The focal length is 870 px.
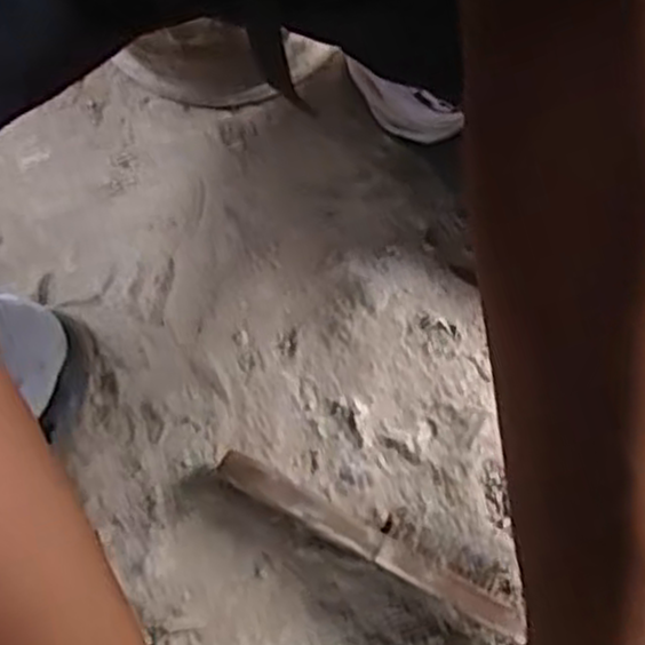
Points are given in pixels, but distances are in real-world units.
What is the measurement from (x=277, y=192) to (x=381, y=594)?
1.021ft

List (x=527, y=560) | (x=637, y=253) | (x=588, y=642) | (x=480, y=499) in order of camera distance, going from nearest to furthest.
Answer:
1. (x=637, y=253)
2. (x=588, y=642)
3. (x=527, y=560)
4. (x=480, y=499)

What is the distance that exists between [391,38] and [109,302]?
326 millimetres

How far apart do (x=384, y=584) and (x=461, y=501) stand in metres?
0.079

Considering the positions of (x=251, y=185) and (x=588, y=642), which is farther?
(x=251, y=185)

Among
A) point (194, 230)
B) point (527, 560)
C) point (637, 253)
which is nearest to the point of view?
point (637, 253)

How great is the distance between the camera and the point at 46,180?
2.358 feet

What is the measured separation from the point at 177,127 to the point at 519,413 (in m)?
0.487

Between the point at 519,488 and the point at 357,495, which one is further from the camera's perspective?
the point at 357,495

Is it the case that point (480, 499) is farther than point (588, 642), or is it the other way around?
point (480, 499)

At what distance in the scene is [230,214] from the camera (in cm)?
70.1

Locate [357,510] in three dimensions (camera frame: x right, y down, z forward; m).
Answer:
(0.027, 0.133, 0.636)

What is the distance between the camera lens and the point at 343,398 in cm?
66.2

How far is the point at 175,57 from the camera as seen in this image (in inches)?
25.64

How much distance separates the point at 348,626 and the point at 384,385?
16.9 centimetres

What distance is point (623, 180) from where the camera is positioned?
0.804 ft

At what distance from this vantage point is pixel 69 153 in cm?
72.2

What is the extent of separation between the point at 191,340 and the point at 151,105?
196mm

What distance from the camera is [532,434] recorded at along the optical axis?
0.301m

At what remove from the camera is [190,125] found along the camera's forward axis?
0.715 m

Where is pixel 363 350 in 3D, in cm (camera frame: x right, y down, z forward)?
(3.2, 2.0, 66.6)

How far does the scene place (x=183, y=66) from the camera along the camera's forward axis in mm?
661

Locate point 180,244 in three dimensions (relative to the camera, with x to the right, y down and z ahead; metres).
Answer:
(-0.109, -0.062, 0.696)
